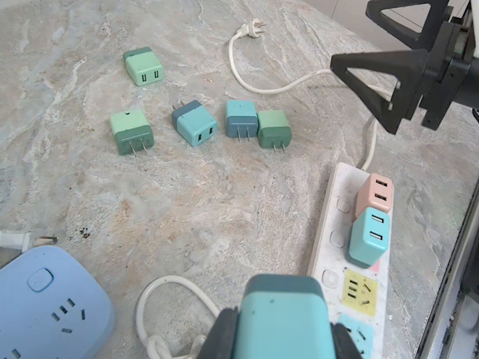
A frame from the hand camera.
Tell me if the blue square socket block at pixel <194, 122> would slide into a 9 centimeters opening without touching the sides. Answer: yes
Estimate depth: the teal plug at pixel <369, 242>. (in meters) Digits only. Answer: 0.292
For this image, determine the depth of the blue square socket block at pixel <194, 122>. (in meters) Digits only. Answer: 0.400
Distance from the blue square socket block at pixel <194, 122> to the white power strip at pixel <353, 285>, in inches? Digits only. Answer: 10.1
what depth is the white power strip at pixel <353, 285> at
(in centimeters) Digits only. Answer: 31.2
